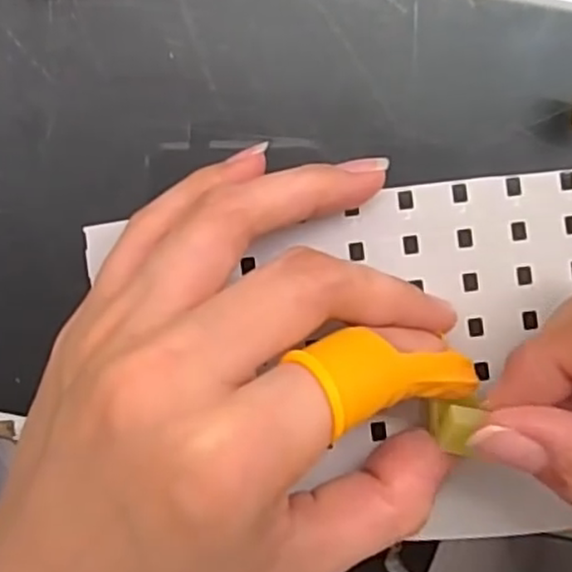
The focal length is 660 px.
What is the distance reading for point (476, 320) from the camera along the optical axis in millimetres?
187

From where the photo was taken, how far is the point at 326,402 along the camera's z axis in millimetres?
135

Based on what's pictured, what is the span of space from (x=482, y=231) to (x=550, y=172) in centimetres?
2.4

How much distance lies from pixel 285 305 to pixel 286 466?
0.103ft

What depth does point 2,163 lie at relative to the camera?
7.606 ft

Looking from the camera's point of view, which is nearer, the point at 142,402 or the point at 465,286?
the point at 142,402

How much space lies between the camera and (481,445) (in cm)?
15.6

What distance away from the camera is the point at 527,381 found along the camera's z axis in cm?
16.2

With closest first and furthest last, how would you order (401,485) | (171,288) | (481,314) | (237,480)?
(237,480), (171,288), (401,485), (481,314)

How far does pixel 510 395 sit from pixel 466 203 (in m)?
0.050

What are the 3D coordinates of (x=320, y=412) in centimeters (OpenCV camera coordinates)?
(0.6, 2.4, 13.4)

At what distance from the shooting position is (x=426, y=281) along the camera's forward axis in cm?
18.3

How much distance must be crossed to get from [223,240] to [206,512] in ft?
0.182

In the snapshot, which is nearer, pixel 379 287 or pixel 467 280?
pixel 379 287

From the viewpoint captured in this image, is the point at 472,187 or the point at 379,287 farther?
the point at 472,187

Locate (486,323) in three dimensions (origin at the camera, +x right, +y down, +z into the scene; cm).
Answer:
(5.2, 0.9, 18.7)

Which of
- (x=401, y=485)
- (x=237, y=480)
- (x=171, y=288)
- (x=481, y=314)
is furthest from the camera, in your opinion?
(x=481, y=314)

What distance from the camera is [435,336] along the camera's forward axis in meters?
0.167

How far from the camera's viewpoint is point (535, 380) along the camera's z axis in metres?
0.161

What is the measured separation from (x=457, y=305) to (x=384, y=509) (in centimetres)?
5.5

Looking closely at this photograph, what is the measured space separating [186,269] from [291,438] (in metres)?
0.042

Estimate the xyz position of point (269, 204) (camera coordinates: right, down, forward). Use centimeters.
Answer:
(-0.4, -1.9, 15.2)

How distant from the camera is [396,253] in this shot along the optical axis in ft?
0.594
